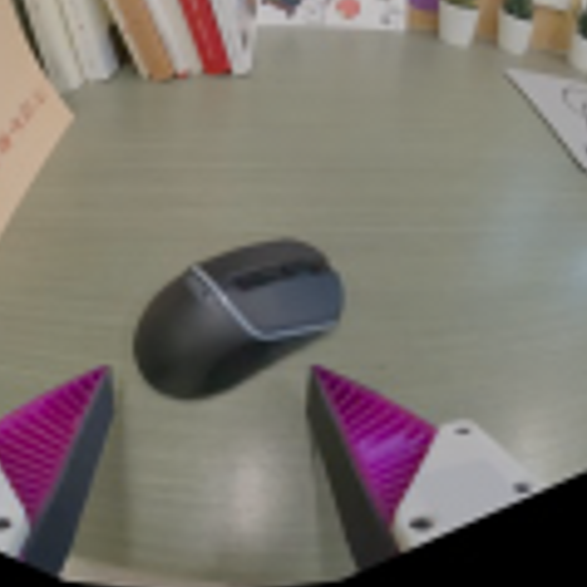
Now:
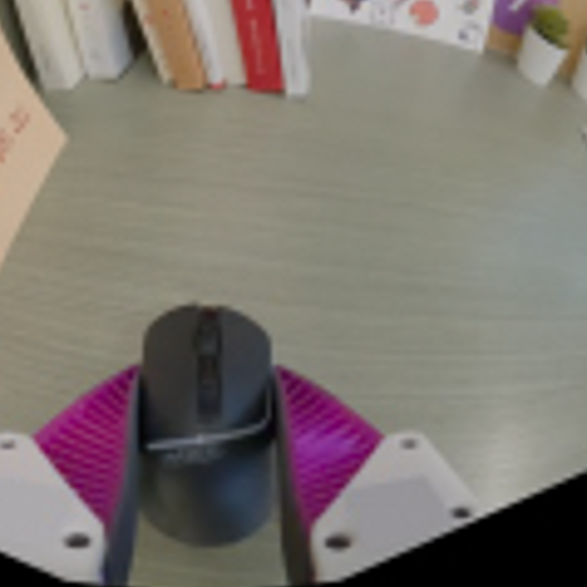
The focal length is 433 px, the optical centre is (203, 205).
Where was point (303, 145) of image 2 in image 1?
[246, 100]
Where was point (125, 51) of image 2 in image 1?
[113, 59]
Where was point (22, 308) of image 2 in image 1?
[42, 210]
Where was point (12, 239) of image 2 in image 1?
[35, 175]
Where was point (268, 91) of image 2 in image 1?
[219, 72]
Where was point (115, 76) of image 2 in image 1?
[107, 78]
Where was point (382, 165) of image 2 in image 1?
[307, 105]
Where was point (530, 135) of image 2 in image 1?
[445, 77]
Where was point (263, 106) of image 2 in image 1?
[219, 86]
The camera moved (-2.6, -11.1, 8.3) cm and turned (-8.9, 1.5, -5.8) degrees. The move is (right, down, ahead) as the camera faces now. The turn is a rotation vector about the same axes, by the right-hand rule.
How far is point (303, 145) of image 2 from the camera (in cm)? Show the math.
Match in image 1: (246, 100)
Lens distortion: small
Without the rotation = (246, 100) rotated by (8.9, -1.5, 5.8) degrees = (251, 31)
Disparity in y = 31 − 145 = -114 px
Pixels from centre = 31 − 205 = -174 px
Depth = (focal length × move down − pixels from centre × move ahead) ÷ disparity = (433 × (-11.1) − (-174) × 8.3) ÷ (-114) = (-4806.3 − (-1444.2)) ÷ (-114) = -3362.1 ÷ (-114) = 29.5 cm
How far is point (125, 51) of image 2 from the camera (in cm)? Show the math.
Match in image 1: (113, 59)
Lens distortion: too large to triangulate
Depth ≈ 33.4 cm
